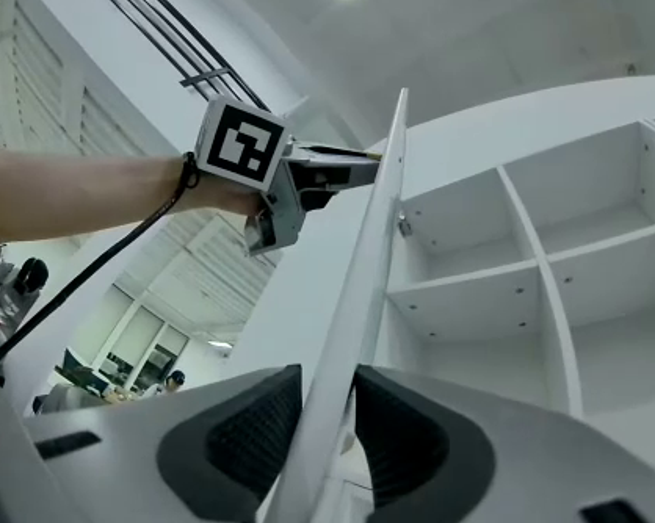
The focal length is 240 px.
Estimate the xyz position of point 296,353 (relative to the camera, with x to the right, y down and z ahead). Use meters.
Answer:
(-0.126, 0.379, 0.939)

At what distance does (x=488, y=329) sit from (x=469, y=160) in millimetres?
898

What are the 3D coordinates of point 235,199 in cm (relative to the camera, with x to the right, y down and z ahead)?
(-10.0, -6.8, 24.5)

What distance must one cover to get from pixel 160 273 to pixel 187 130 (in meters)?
2.891

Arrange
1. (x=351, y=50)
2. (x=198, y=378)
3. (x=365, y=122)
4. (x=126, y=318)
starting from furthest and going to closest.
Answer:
1. (x=198, y=378)
2. (x=126, y=318)
3. (x=365, y=122)
4. (x=351, y=50)

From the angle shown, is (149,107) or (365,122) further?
(365,122)

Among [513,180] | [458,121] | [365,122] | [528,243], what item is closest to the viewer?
[528,243]

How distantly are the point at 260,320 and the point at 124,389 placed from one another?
5.993 meters

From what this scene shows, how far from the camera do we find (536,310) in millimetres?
350

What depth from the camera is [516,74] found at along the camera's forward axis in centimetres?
249.4

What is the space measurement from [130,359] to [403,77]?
8.103 metres

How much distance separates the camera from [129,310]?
4.715 m

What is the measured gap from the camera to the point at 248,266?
2.544 m

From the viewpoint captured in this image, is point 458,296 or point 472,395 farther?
point 458,296

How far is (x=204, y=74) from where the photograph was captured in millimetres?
1722

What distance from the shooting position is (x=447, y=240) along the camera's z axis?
2.215 ft

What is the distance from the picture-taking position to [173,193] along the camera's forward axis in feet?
0.668

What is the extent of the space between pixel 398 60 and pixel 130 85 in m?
3.508

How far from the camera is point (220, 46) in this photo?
222.6 cm

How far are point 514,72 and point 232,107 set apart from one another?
15.476ft

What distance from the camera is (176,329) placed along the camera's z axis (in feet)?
18.657

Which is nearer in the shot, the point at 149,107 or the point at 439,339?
the point at 439,339

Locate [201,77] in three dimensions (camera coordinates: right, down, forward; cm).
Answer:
(-116.7, -170.0, 169.7)
